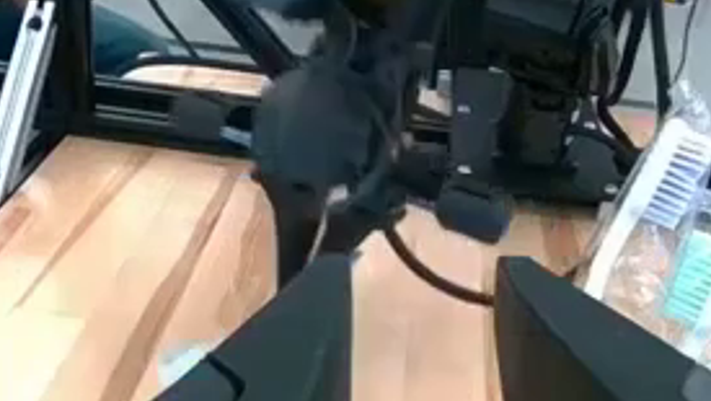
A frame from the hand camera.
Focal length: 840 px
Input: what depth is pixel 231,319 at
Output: Somewhere near 48.1 cm.
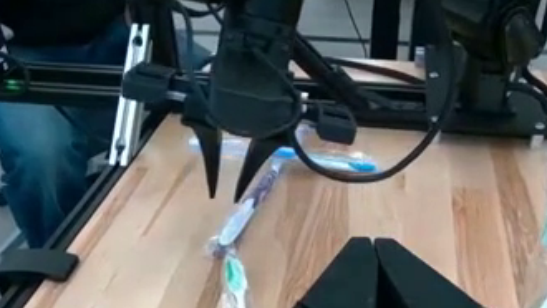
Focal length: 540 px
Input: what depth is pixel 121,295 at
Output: Somewhere near 41.3 cm.
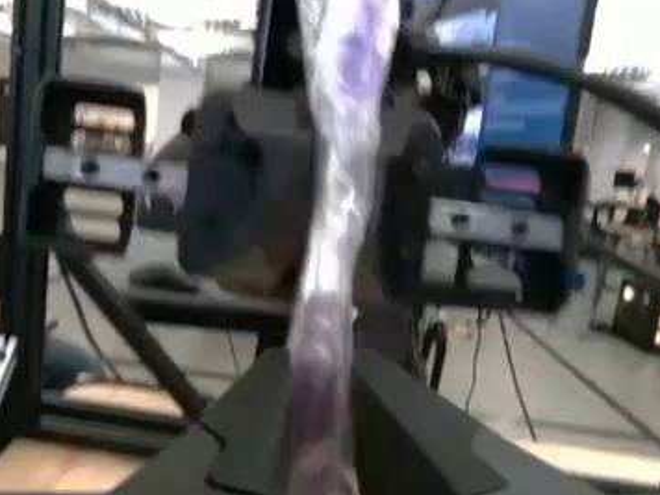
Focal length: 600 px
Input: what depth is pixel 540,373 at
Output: Somewhere near 381.4 cm.
